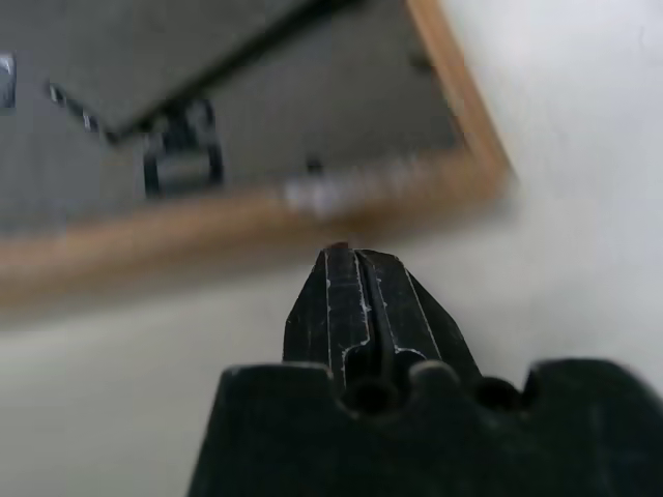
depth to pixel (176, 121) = 4.6 inches
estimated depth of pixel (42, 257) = 4.0 inches
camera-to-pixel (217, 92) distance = 4.7 inches
